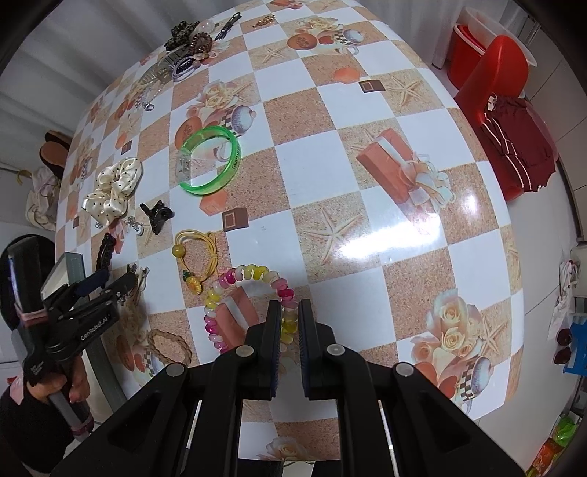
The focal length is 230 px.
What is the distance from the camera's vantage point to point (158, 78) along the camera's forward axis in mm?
271

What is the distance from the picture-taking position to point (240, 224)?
0.205 meters

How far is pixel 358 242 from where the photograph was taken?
180mm

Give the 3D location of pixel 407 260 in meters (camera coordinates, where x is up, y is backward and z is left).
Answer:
(-0.009, -0.169, -0.100)

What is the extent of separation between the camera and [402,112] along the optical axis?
176mm

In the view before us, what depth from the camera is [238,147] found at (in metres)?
0.205

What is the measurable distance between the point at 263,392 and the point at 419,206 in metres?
0.182

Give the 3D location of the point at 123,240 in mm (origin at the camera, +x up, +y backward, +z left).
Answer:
(13, -241, 218)

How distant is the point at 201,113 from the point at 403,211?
257 mm

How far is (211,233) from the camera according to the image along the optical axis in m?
0.208

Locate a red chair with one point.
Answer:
(501, 66)

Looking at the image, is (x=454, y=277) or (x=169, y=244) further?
(x=169, y=244)

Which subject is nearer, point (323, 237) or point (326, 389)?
point (326, 389)

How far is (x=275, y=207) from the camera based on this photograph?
19.9cm

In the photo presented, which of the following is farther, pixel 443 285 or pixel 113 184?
pixel 113 184

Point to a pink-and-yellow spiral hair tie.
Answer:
[241,300]

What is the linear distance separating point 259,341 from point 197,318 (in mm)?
147

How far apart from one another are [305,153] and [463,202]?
0.156m

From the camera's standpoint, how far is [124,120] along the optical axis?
0.277 metres
